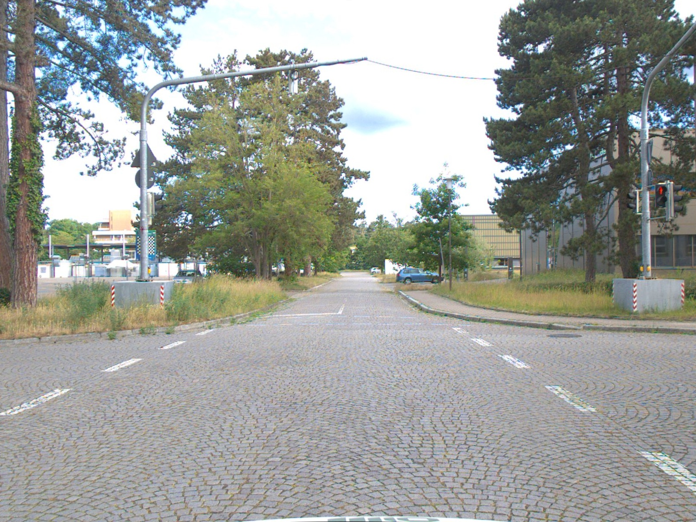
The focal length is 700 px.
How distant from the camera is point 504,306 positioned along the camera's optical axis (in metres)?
23.8

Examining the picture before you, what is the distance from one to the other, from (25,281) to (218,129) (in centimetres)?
3103

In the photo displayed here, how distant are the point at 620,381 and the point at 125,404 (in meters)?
6.17

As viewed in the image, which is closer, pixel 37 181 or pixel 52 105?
pixel 37 181

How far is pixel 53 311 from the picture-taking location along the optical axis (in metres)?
18.7

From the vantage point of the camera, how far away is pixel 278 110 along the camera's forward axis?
51.8m

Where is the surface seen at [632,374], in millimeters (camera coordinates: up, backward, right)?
(-1496, -9722, 3931)

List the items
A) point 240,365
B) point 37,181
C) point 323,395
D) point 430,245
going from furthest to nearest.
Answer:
point 430,245 → point 37,181 → point 240,365 → point 323,395

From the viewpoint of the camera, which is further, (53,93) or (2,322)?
(53,93)

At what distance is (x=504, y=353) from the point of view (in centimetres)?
1195

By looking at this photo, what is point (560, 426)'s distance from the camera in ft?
21.5

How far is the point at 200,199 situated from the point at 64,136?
2674 centimetres

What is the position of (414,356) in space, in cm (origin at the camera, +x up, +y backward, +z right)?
(-152, -1169, 111)

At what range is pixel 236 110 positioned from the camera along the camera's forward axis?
61.5 meters

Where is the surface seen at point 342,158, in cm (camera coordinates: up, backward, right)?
(881, -6309, -50)

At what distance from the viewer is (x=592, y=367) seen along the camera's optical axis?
404 inches

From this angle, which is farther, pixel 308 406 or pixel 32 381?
pixel 32 381

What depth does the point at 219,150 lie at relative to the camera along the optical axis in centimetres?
5032

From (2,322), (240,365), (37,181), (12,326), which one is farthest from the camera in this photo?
(37,181)

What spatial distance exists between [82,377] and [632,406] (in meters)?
7.24

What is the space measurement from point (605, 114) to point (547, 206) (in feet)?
15.5

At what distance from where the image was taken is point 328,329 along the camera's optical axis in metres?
17.0

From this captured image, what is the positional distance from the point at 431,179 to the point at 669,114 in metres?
17.1
